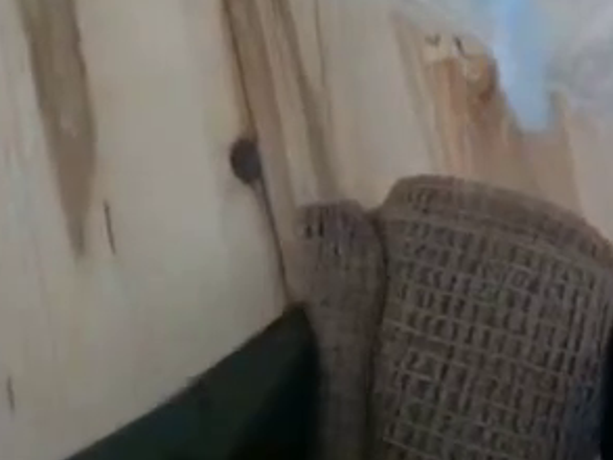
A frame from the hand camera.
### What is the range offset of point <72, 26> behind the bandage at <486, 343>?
4.3 cm.

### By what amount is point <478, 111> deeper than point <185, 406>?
6.1 cm.

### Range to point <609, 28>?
13.6 cm.

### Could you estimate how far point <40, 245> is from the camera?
12.3 cm.

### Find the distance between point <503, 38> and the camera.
13.4 cm.

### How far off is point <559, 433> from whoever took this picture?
8.5 cm.

